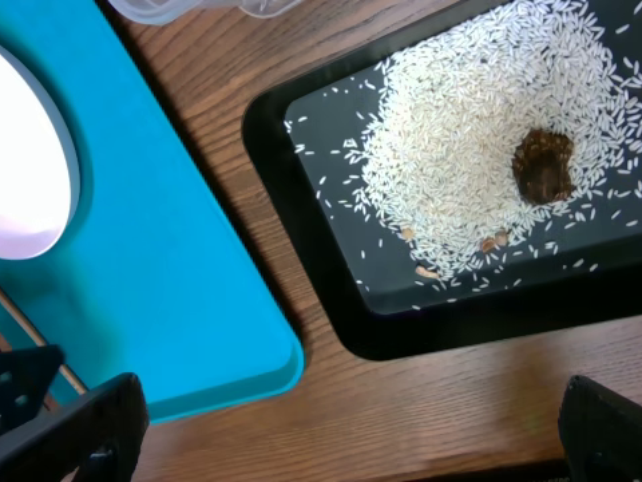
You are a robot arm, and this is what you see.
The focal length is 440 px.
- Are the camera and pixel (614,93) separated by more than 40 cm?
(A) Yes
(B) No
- (B) No
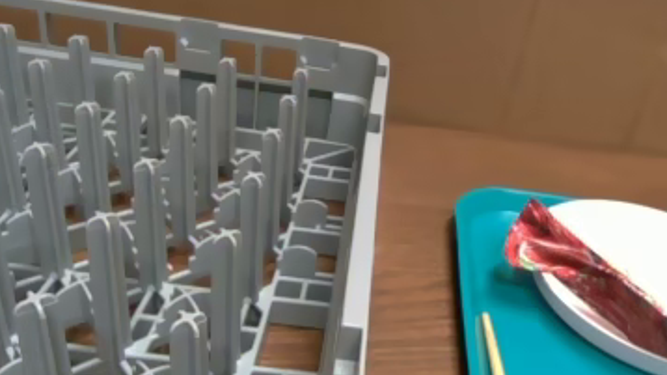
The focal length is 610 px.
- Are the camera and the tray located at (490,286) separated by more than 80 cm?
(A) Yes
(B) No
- (B) No
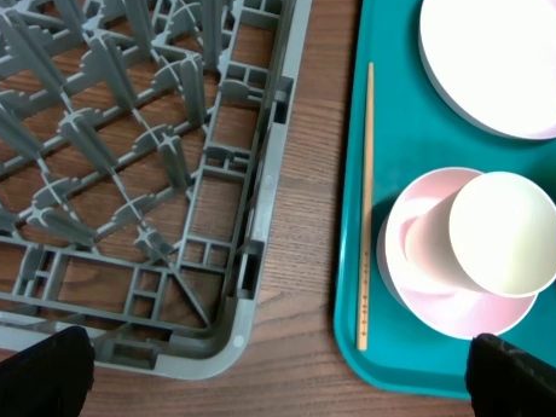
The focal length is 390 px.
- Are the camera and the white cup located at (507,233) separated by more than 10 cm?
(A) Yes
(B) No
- (A) Yes
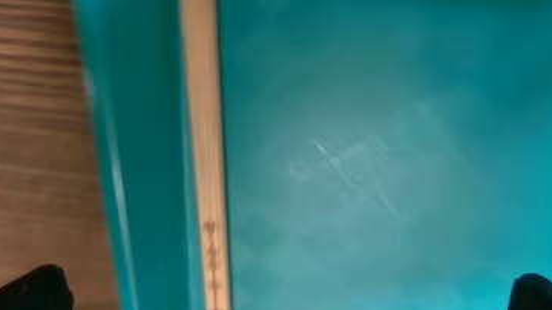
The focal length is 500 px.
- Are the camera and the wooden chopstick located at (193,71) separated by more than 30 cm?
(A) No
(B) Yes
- (A) No
